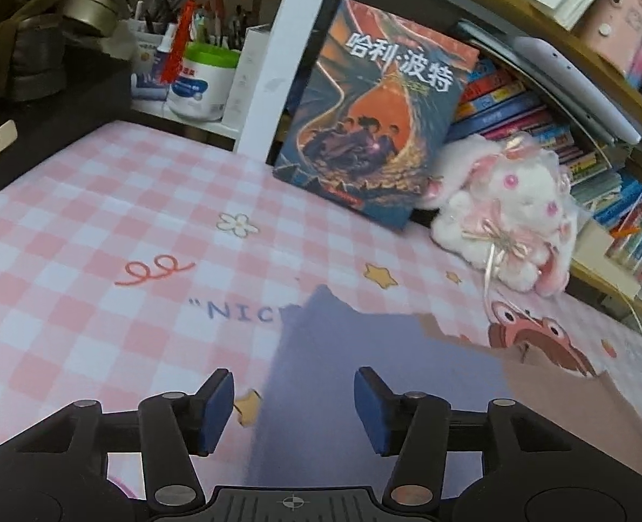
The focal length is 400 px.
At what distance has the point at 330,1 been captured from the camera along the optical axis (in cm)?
40.4

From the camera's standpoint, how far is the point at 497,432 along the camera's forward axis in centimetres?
7.9

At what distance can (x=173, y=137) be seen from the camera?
456 mm

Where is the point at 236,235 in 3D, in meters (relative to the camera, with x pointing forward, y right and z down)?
(0.344, -0.073, -0.022)

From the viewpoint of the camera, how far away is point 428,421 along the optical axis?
8.7cm

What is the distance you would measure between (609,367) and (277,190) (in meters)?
0.490

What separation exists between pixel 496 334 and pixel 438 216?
16.2cm

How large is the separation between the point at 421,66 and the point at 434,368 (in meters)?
0.315

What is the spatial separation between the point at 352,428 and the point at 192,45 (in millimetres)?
513

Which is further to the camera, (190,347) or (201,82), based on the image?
(201,82)

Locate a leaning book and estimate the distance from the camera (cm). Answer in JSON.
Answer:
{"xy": [375, 107], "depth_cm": 41.8}

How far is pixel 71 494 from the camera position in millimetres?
50

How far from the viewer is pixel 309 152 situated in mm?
445

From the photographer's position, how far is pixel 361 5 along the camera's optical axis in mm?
390

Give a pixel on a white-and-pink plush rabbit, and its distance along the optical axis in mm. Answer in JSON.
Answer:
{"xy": [510, 215], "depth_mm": 434}

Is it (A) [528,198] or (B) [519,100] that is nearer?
(A) [528,198]

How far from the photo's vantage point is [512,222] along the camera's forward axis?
1.430 ft

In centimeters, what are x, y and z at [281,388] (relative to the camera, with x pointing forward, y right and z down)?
(23.2, -2.3, 7.6)

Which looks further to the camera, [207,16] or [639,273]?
[639,273]
